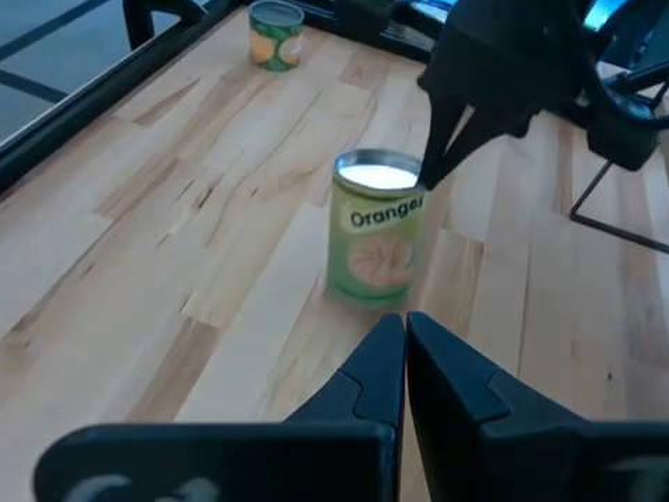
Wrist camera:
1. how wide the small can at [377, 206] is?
0.064 m
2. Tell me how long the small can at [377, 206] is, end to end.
0.122 m
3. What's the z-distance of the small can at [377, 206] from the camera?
0.294 m
